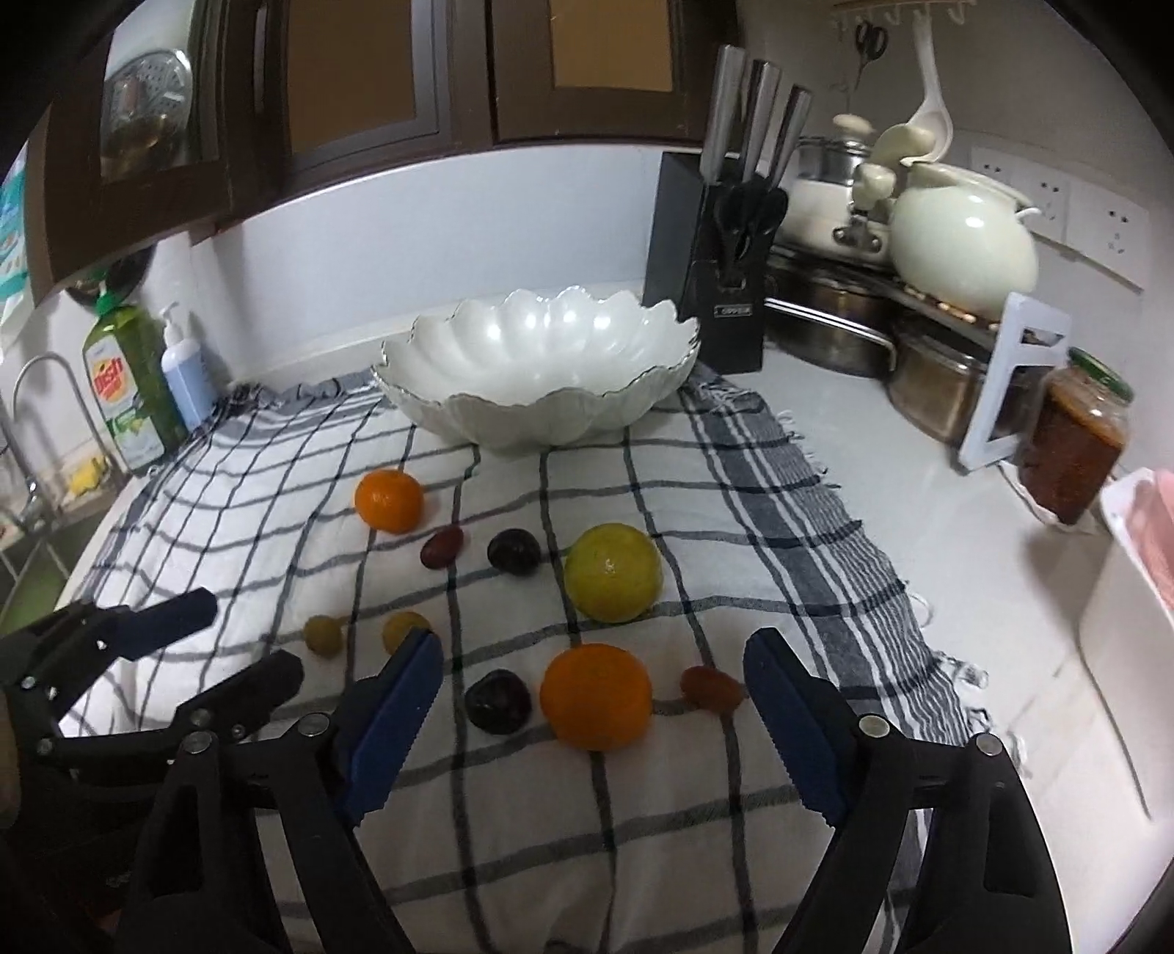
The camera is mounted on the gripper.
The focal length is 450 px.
- Relative to the green citrus at pixel (613, 572), how far left/right, up/down and forward/back is the checked cloth at pixel (741, 514), using the camera's directions? I need it in millimeters. Count right and down and forward as positive. Format: JSON
- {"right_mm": 86, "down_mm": -25, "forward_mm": 77}
- To get the checked cloth at pixel (741, 514) over to the red date at pixel (442, 547), would it have to go right or left in the image? Format: JSON
- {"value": "left"}
- Seen from the camera, does the black knife block at pixel (709, 256) have to move closer or farther to get over to the green citrus at pixel (613, 572)? Format: JSON
- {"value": "closer"}
- To be placed on the white scalloped bowl at pixel (540, 381), does the red date at pixel (442, 547) have to go down or up in the frame? Format: JSON
- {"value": "up"}
- Moving the red date at pixel (442, 547) toward the black knife block at pixel (709, 256): is that a move to the left or to the right in this view? Format: JSON
- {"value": "right"}
- Robot gripper fingers open to 90 mm: is the green citrus at pixel (613, 572) narrow enough to fit between them? Format: JSON
- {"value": true}
- The checked cloth at pixel (741, 514) is where the white scalloped bowl at pixel (540, 381) has to end up. Which way does it move, left or right? Format: JSON
- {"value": "right"}
- compared to the red date at pixel (442, 547), is the black knife block at pixel (709, 256) farther from or closer to the camera? Format: JSON
- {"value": "farther"}
